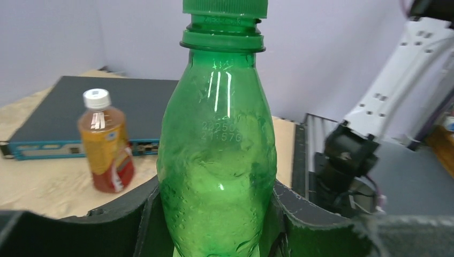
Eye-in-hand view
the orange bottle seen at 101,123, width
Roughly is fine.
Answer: 3 inches
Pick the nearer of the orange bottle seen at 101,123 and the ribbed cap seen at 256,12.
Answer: the ribbed cap
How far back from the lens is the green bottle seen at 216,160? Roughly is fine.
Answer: 3 inches
